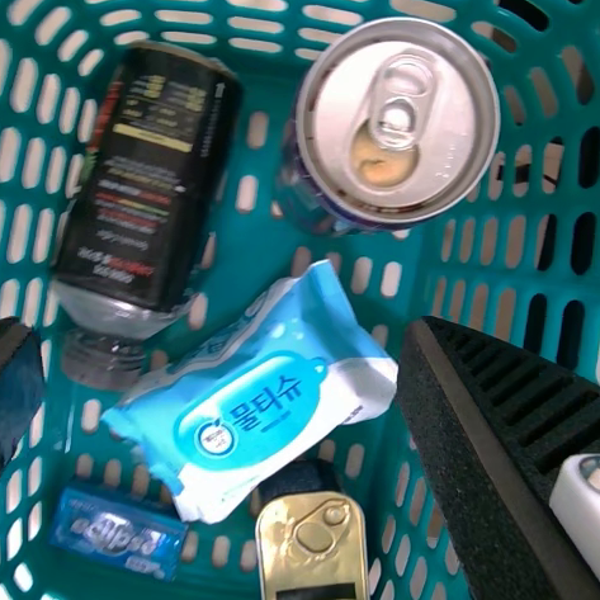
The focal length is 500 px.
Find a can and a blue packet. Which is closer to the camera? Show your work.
Can: pixel (395, 124), depth ≈ 13.6 cm
Blue packet: pixel (227, 415), depth ≈ 24.1 cm
Compare the depths: 13.6 < 24.1
Answer: can
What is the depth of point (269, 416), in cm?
24.0
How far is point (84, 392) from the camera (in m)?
0.298
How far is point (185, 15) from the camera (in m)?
0.230
